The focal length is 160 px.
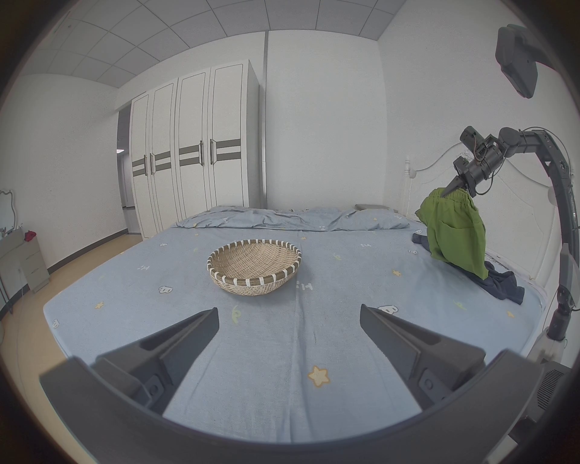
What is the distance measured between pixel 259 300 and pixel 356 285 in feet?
0.906

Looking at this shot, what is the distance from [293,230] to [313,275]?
17.88 inches

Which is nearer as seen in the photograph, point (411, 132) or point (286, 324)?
point (286, 324)

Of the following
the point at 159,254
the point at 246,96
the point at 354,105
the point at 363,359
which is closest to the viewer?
the point at 363,359

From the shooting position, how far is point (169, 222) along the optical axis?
4.975 ft

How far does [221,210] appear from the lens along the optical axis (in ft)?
3.794

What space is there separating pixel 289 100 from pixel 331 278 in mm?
2034

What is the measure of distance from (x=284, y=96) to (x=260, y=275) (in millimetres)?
2059

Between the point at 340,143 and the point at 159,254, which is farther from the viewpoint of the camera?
the point at 340,143

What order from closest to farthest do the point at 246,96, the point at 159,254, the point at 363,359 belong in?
1. the point at 363,359
2. the point at 159,254
3. the point at 246,96

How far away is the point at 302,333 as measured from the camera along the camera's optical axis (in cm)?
28.1

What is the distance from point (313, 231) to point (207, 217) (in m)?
0.729

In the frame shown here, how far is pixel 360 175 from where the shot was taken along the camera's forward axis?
180.4cm

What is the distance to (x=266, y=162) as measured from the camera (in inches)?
70.53

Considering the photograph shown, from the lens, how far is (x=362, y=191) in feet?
6.119

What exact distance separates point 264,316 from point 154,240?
2.808ft

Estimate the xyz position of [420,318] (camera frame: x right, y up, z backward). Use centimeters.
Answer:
(31.3, -20.7, -27.4)

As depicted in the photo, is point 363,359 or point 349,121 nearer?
point 363,359

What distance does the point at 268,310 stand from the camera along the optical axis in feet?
1.118

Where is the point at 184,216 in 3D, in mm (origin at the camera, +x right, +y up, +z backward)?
(-1133, 169, -1488)

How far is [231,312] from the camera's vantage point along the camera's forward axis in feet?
1.070

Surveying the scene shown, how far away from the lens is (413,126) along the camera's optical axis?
106.3cm

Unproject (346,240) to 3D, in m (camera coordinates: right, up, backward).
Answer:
(0.281, -0.039, -0.757)
